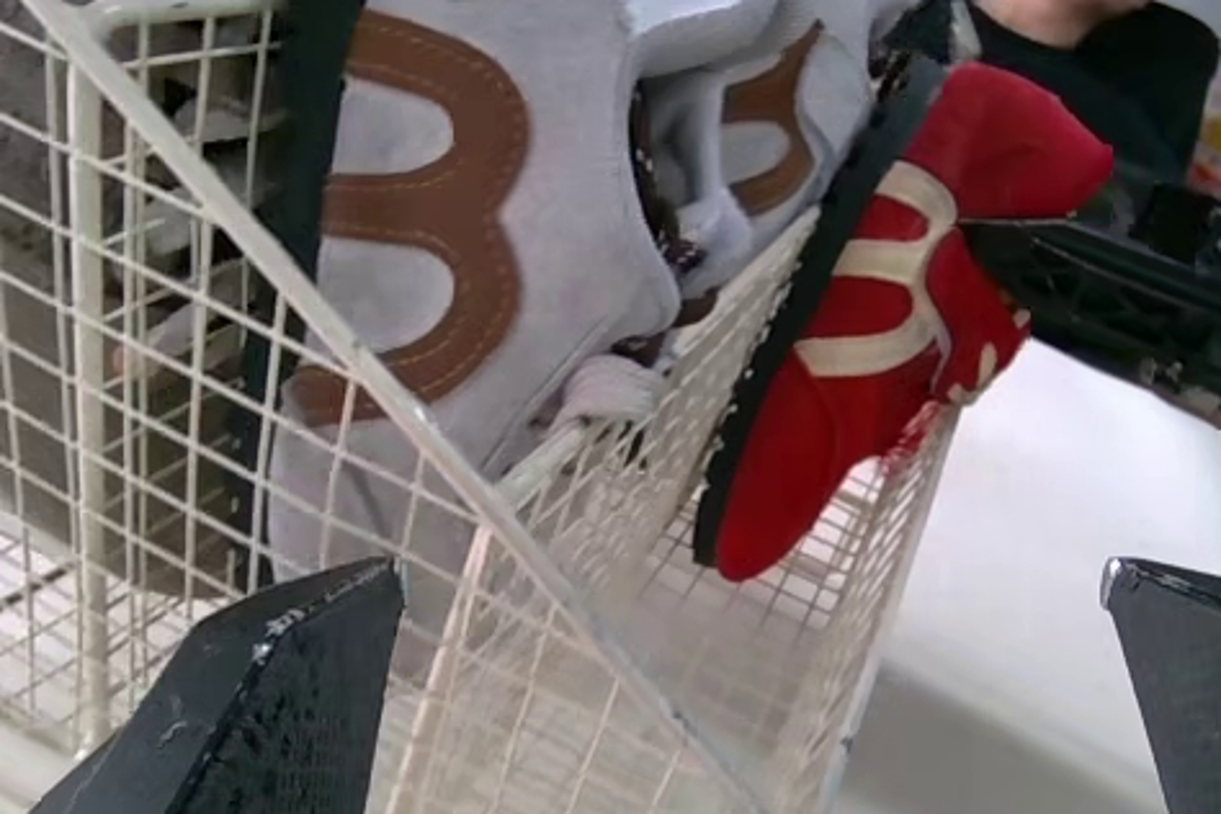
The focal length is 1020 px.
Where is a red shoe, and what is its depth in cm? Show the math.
Position in the image: (897, 325)
Edges: (777, 563), (1025, 79)
Apparent size = √((1025 - 777)² + (563 - 79)²) = 544 px
True size ≈ 15.6 cm
Depth = focal length × true size / apparent size = 1020 × 15.6 / 544 = 29.2 cm
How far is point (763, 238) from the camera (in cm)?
25.1
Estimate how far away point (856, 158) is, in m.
0.279
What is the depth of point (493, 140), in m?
0.152
